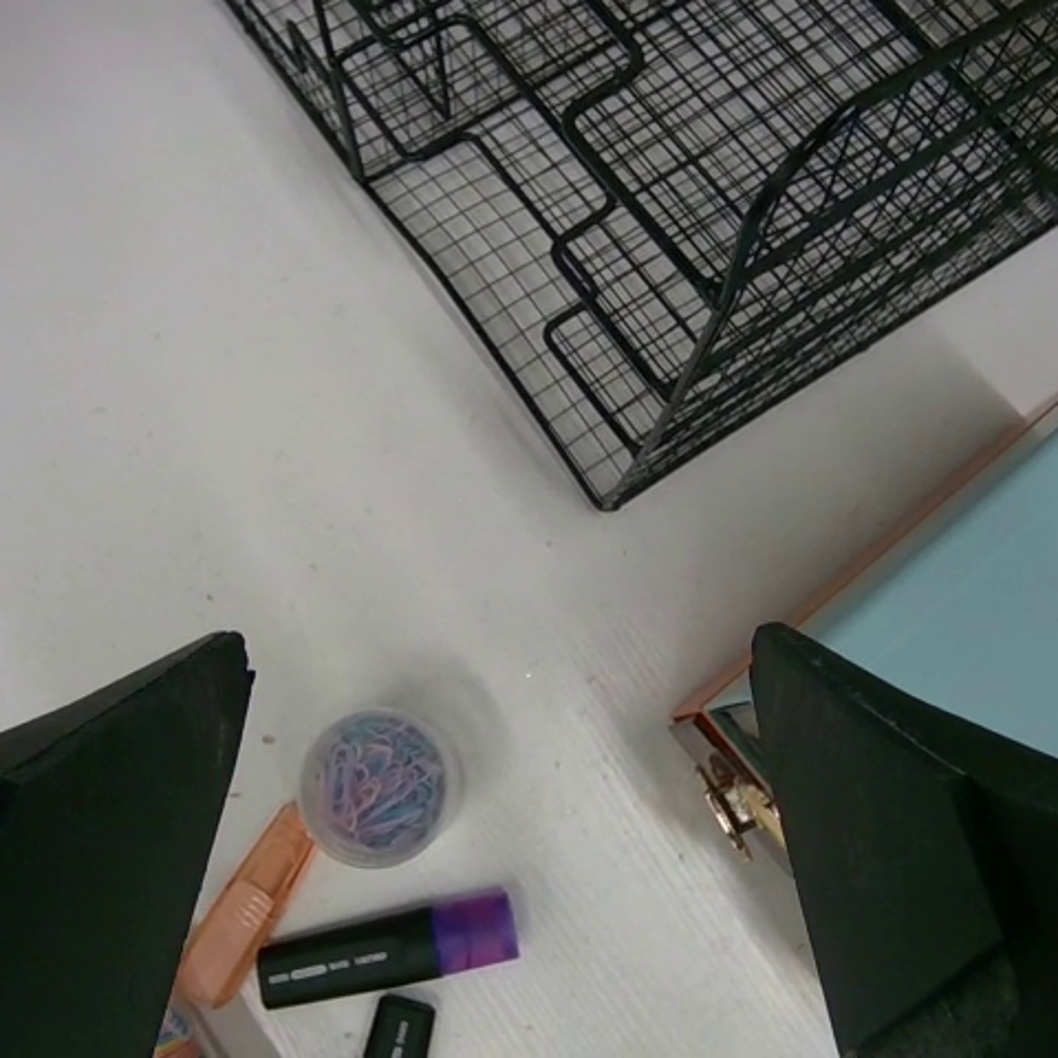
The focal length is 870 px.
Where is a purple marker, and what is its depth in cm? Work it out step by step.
Position in the image: (463, 935)
Endpoints: (258, 982), (512, 923)
Apparent span = sqrt((512 - 258)**2 + (982 - 923)**2) = 261 px
Physical span ~ 10.4 cm
Depth = focal length * physical span / apparent span = 870 * 10.4 / 261 = 34.7 cm
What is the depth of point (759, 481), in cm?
40.9
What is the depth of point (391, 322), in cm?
42.9
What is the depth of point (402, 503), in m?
0.41
